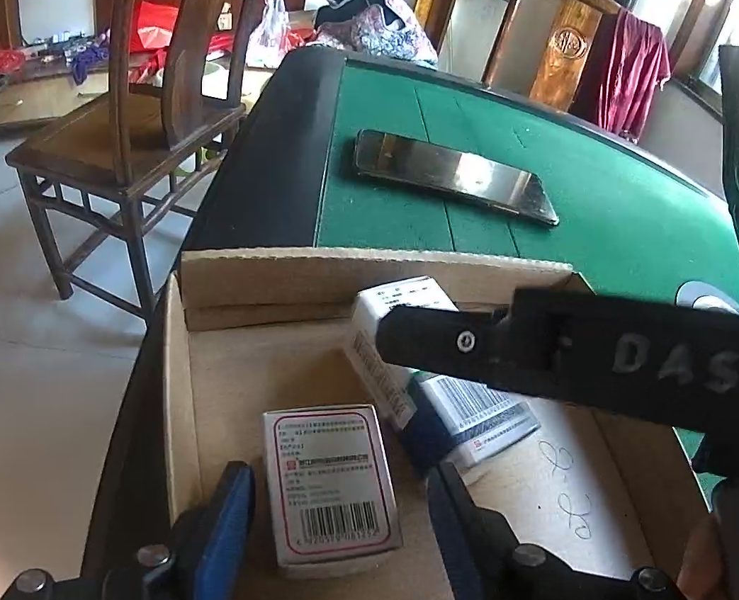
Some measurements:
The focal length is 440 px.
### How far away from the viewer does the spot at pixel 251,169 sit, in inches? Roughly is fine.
11 in

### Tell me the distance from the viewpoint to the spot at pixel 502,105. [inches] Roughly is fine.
20 in

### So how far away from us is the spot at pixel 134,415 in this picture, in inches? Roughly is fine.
6 in

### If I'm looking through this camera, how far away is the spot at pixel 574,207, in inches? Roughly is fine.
14 in

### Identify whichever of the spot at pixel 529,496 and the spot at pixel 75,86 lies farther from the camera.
The spot at pixel 75,86

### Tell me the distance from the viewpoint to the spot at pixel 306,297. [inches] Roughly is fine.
7 in

